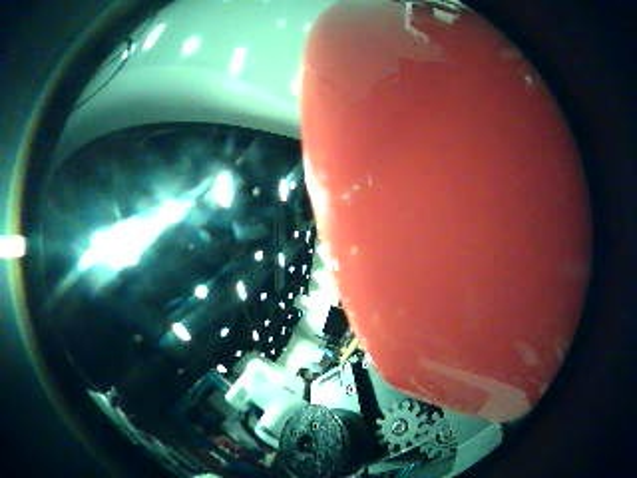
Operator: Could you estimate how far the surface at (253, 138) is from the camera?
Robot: 2.69 metres.
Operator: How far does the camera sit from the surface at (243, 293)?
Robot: 3.43 metres.
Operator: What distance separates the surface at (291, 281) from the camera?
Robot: 5.53 metres.
